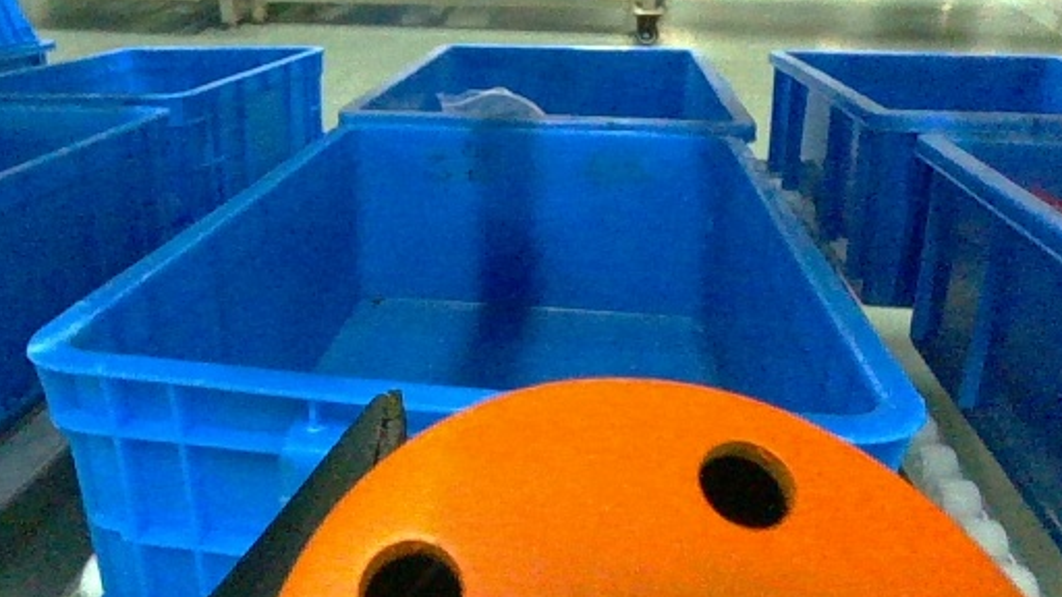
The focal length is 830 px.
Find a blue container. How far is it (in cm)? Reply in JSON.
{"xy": [455, 266], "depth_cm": 71.3}
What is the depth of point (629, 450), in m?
0.075
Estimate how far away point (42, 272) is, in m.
0.591
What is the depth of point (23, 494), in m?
0.462
